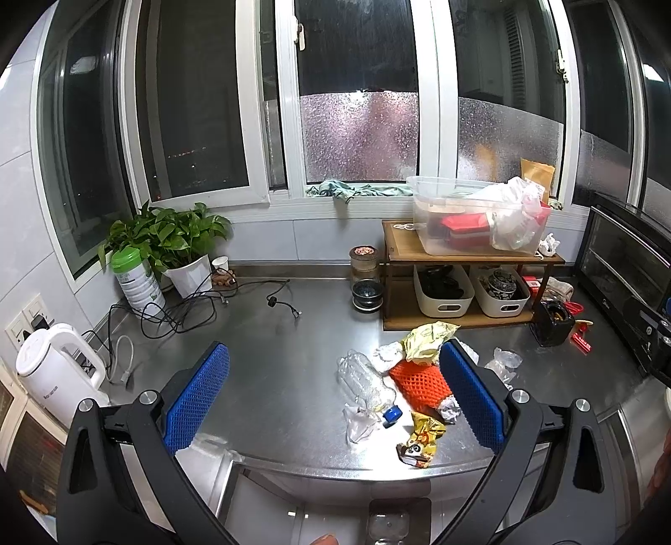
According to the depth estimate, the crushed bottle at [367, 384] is 18 in from the camera.
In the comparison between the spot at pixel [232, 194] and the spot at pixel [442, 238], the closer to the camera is the spot at pixel [442, 238].
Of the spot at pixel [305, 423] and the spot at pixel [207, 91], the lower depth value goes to the spot at pixel [305, 423].
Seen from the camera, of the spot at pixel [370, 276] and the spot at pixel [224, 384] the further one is the spot at pixel [370, 276].
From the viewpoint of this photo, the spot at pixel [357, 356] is 21 in away.
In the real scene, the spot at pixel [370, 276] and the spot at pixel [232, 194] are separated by 19 in, point to point.
